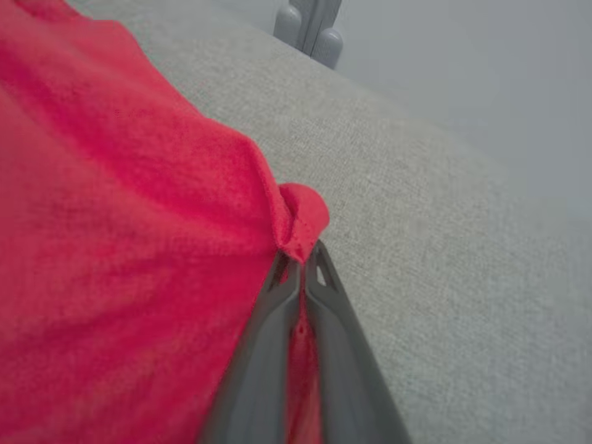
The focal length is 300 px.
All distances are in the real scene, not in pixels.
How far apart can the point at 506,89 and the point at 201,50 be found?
42.6 cm

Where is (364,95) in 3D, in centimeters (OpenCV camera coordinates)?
(5.3, -9.9, 23.6)

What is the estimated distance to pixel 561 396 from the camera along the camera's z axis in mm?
160

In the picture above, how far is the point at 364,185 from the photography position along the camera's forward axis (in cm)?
18.6

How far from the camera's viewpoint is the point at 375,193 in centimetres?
18.6

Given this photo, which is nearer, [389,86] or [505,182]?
[505,182]

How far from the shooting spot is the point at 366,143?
0.21 meters

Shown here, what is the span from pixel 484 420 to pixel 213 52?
264 millimetres

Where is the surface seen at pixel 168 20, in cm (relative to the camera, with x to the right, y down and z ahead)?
(-9.0, -14.2, 20.7)

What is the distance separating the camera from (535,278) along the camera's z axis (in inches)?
7.72

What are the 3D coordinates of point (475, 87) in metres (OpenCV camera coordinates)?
(0.258, -0.193, 0.434)

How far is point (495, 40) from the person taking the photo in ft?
1.24

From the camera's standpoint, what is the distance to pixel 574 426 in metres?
0.15

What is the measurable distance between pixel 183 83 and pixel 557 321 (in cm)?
27.0

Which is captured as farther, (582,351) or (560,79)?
(560,79)

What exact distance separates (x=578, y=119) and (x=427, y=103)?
202 mm

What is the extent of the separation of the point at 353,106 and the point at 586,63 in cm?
35.6

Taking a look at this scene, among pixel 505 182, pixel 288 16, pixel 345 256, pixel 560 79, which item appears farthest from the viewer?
pixel 288 16

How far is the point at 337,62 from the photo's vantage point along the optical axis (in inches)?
19.02

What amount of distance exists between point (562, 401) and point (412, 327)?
0.10m

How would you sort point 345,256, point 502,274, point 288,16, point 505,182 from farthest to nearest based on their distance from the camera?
point 288,16 → point 505,182 → point 502,274 → point 345,256

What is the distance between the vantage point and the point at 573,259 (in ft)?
0.70

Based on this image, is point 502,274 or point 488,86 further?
point 488,86
